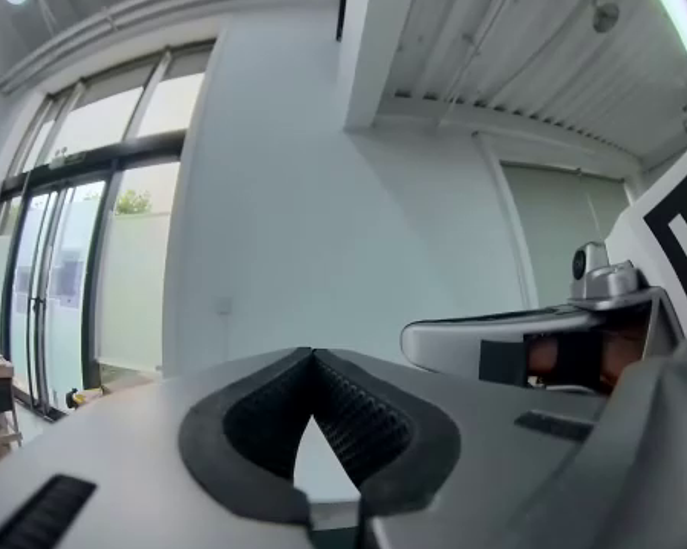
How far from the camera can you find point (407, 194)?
142.9 centimetres

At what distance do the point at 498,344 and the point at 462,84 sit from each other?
2.070 m

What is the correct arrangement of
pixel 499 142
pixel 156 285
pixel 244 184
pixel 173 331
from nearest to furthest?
pixel 173 331 → pixel 244 184 → pixel 156 285 → pixel 499 142

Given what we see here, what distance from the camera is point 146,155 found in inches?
56.01

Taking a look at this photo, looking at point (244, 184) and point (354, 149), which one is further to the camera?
point (354, 149)

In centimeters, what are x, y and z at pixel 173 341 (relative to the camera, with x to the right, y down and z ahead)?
(-91.6, 40.8, 107.3)

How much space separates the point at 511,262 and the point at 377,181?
1.118 meters

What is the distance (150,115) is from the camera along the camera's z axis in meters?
1.544

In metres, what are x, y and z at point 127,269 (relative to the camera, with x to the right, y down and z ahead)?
(-1.673, 0.029, 1.362)

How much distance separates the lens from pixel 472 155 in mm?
1595

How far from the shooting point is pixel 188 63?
1.724 metres

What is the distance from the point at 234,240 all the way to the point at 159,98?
7.326 ft

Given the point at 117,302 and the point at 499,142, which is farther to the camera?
the point at 499,142

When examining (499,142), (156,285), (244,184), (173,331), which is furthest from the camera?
(499,142)

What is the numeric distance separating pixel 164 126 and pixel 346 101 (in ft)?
6.060

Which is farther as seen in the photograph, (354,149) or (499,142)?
(499,142)

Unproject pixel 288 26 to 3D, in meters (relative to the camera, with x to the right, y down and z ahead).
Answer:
(-0.498, -2.634, 1.574)

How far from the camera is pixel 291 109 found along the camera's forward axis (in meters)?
1.400

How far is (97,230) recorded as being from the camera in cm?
126.9

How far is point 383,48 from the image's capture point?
0.843m

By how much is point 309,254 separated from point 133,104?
2.787 m

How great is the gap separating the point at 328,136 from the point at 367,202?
56.0 centimetres

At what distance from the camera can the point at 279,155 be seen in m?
1.331
